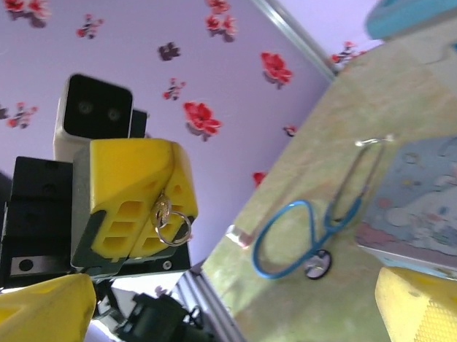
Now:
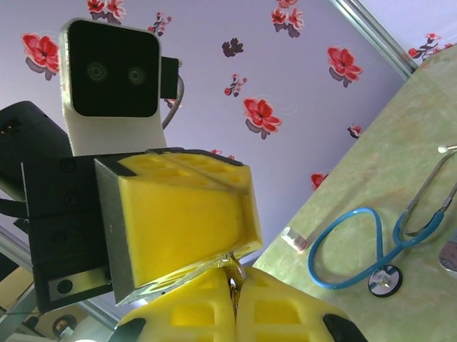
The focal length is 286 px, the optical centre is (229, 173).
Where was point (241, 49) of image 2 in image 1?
[177, 54]
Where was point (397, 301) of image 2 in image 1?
[328, 281]
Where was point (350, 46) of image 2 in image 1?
[281, 51]
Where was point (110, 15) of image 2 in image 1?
[32, 15]
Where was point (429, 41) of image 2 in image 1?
[346, 48]
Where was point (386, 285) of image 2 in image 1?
[319, 268]
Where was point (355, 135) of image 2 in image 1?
[290, 134]
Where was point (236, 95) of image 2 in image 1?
[175, 98]
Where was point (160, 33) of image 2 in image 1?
[91, 36]
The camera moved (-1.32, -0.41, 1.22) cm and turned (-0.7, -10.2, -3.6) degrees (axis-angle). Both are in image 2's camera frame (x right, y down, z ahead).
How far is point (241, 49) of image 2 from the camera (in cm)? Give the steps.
Same point in image 1: (177, 54)
Lens distortion: small
Without the rotation = (177, 54) rotated by (0.7, 10.2, 3.6) degrees = (236, 50)
Parallax in x = 236 - 241 = -5 px, too small to triangulate
Estimated depth ≈ 75.3 cm
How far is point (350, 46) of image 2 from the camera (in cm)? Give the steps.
Same point in image 1: (281, 51)
Lens distortion: small
Without the rotation = (281, 51) rotated by (0.7, 10.2, 3.6) degrees = (345, 46)
Parallax in x = 345 - 350 = -5 px, too small to triangulate
Estimated depth ≈ 78.9 cm
